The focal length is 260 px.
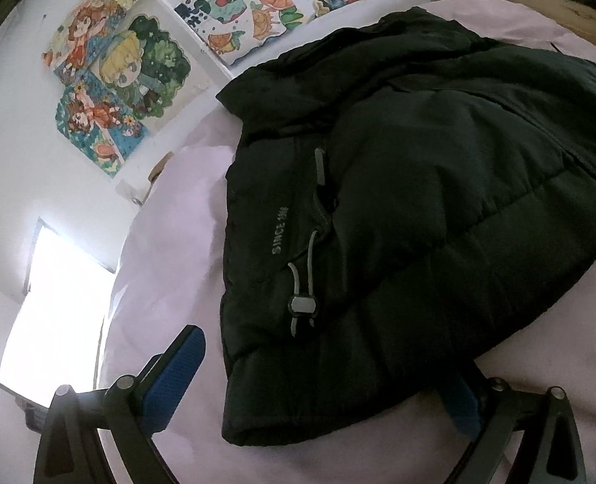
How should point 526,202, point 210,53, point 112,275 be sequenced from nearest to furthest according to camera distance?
point 526,202 < point 210,53 < point 112,275

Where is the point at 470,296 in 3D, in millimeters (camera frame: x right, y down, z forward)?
(55, 17, 68)

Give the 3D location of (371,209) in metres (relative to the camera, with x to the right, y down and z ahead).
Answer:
(0.030, -0.014, 0.104)

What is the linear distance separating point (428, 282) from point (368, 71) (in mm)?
334

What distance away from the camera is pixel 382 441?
0.078 metres

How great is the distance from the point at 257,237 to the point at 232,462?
5.88 inches

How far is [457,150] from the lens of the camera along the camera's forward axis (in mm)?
93

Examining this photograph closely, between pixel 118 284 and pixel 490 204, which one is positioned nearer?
pixel 490 204

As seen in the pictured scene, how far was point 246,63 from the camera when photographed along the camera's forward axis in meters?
0.598

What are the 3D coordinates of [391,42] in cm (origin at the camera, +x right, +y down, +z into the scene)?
(14.0, -31.2, 29.1)

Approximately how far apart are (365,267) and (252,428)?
81 millimetres

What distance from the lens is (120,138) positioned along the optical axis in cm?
65.1

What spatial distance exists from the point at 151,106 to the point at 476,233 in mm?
851

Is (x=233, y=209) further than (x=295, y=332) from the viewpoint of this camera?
Yes

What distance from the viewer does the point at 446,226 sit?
83 millimetres

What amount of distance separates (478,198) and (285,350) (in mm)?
101

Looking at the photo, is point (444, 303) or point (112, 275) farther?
point (112, 275)

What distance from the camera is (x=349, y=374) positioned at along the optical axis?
81 mm

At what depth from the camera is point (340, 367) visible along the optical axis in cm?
8.5

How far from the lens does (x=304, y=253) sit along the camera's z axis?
0.135 meters

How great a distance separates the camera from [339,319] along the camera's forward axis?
9.7cm

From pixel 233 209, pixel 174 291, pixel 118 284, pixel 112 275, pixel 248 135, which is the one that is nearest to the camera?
pixel 174 291

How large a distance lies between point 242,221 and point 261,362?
137mm
